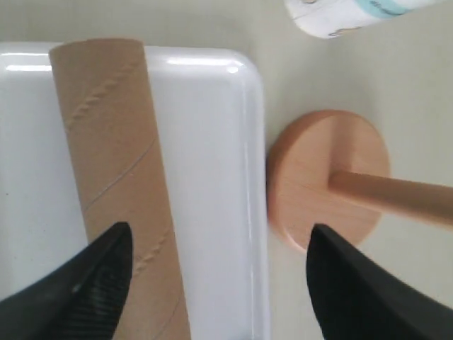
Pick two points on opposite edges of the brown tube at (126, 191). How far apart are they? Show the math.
Actual size ≈ 4.7 cm
Edge pixels: (80, 199), (165, 185)
Apparent size = √((165 − 80)² + (199 − 185)²) = 86 px
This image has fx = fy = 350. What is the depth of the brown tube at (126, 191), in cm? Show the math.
Depth = focal length × actual size ÷ apparent size = 350 × 4.7 ÷ 86 = 19.1 cm
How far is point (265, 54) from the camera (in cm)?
28.4
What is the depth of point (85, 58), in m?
0.17
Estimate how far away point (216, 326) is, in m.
0.28
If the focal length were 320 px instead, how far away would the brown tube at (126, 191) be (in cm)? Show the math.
Depth = focal length × actual size ÷ apparent size = 320 × 4.7 ÷ 86 = 17.5 cm
